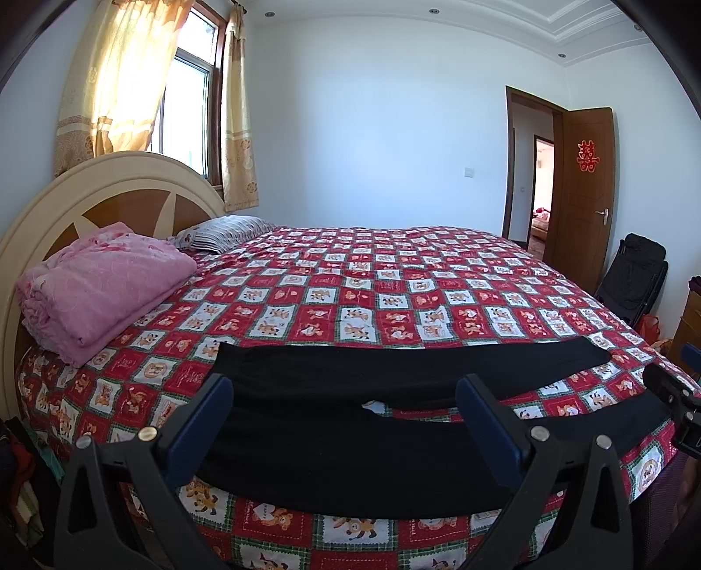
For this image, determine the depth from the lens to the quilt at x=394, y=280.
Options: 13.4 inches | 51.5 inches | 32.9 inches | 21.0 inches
32.9 inches
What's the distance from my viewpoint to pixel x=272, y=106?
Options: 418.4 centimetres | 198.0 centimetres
198.0 centimetres
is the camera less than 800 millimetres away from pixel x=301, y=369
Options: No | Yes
Yes
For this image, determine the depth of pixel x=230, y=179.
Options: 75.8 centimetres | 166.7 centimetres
166.7 centimetres
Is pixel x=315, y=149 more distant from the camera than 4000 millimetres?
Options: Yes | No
No
